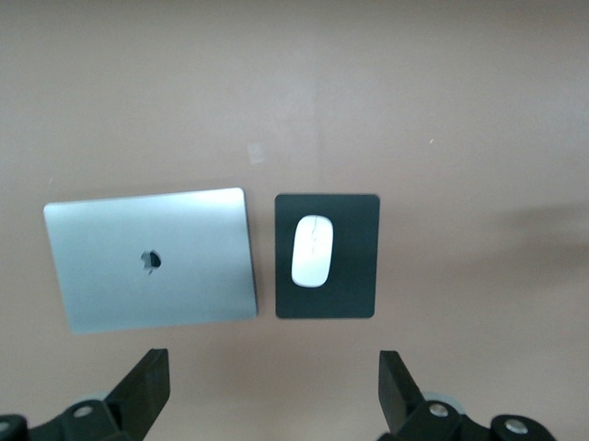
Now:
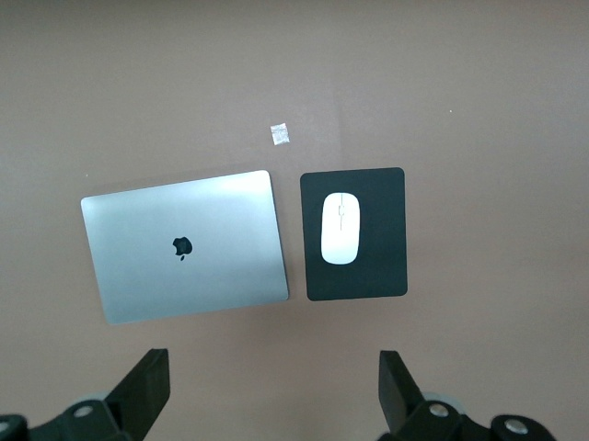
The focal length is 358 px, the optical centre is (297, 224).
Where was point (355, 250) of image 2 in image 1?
[326, 273]
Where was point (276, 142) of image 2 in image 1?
[252, 159]
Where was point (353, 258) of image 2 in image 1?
[323, 281]
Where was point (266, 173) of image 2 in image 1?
[240, 191]
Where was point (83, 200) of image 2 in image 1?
[46, 207]
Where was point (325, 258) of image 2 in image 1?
[295, 280]
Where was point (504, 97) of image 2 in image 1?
[485, 130]
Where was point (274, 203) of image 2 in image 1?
[247, 222]
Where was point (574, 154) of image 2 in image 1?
[546, 192]
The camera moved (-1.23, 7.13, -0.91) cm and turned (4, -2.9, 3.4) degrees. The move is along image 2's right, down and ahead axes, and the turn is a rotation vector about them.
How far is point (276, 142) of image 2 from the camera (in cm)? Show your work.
Same point in image 1: (252, 159)
Lens distortion: small
Without the rotation = (252, 159) rotated by (-4, 2.9, -3.4) degrees = (268, 187)
Disparity in y = 187 - 142 = 45 px
Pixels from centre = 187 - 224 = -37 px
Depth = (focal length * move down - pixels from centre * move ahead) / disparity = (358 * 7.13 - (-37) * (-0.91)) / 45 = (2552.54 - 33.67) / 45 = 2518.87 / 45 = 56.0 cm
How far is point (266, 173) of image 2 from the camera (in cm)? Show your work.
Same point in image 1: (240, 191)
Lens distortion: small
Without the rotation = (240, 191) rotated by (-4, 2.9, -3.4) degrees = (258, 219)
Disparity in y = 219 - 173 = 46 px
Pixels from centre = 219 - 224 = -5 px
Depth = (focal length * move down - pixels from centre * move ahead) / disparity = (358 * 7.13 - (-5) * (-0.91)) / 46 = (2552.54 - 4.55) / 46 = 2547.99 / 46 = 55.4 cm
